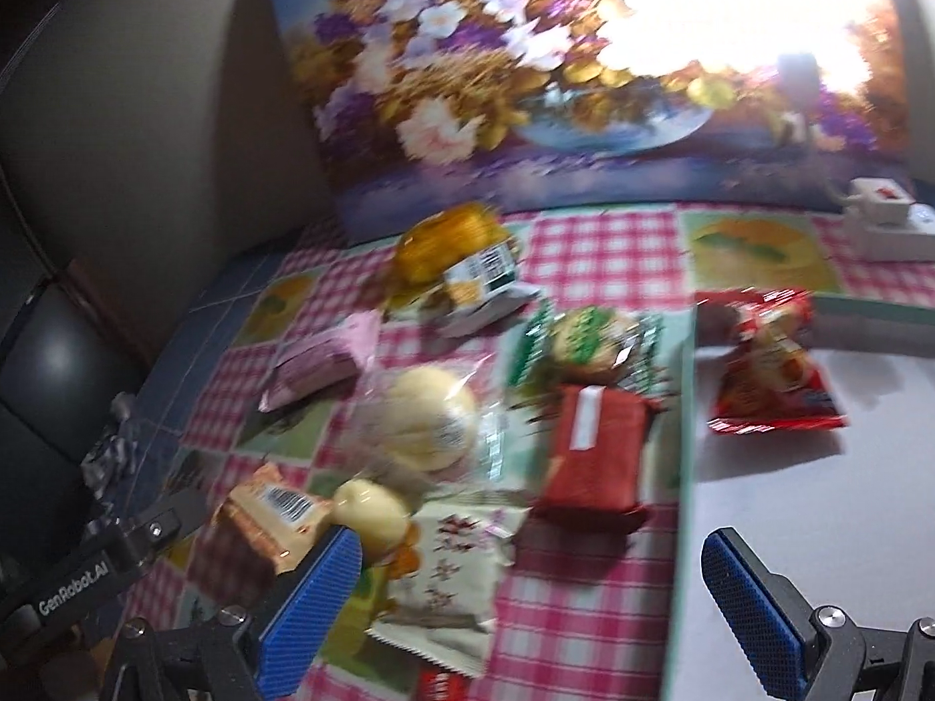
Q: Suppose a coordinate system puts the white flowered pack at [447, 578] at a lower x than the dark red pack at [597, 452]. Toward which image side, left or right, does x increase?
A: Right.
Q: Which way should the camera turn, left or right, for the white tray at [854, 537] to leave the frame before whatever is at the centre of the current view does?
A: Left.
